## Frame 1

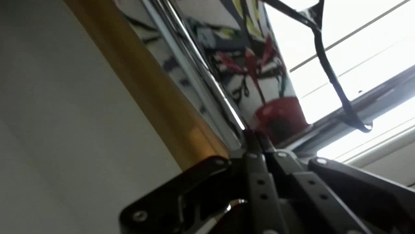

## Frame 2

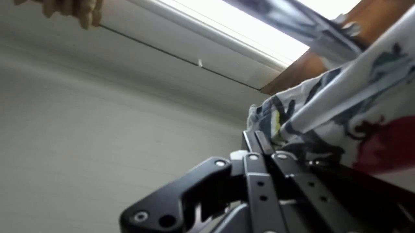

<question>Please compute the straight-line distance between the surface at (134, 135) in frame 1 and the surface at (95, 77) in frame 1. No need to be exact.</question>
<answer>34 centimetres</answer>
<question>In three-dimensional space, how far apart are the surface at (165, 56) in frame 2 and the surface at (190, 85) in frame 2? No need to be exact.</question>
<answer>24 centimetres</answer>
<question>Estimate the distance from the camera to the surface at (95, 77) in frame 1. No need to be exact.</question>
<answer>115 centimetres</answer>
